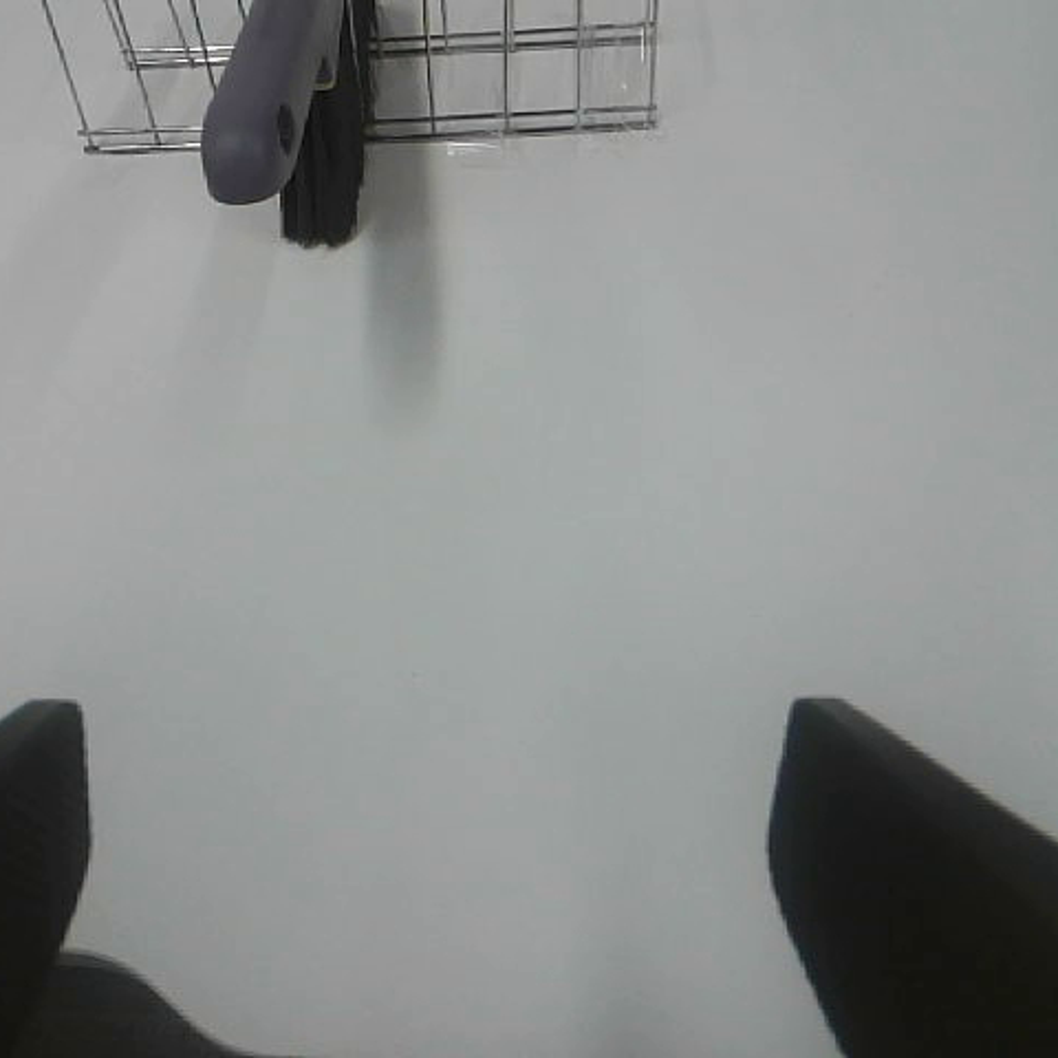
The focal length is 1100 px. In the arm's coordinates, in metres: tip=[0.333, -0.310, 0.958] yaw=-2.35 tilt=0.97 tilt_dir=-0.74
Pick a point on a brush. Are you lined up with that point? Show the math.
Brush: at (287, 100)
Going straight down, the gripper lands: below the image
Offset right in the image ≈ -0.049 m
Offset up in the image ≈ 0.270 m
Image right, in the arm's axes = (cos(yaw), sin(yaw)) = (cos(-2.35), sin(-2.35)) = (-0.703, -0.711)
Image up, in the arm's axes = (-sin(yaw), cos(yaw)) = (0.711, -0.703)
Move = offset right * image right + offset up * image up = -0.049 * (-0.703, -0.711) + 0.270 * (0.711, -0.703) = (0.226, -0.155) m
Target = tip + move = (0.333, -0.310) + (0.226, -0.155) = (0.559, -0.465) m
Distance to move = sqrt(0.226^2 + (-0.155)^2) = 0.274 m
Lined up (within 0.02 m)? 0.274 >= 0.02, so no
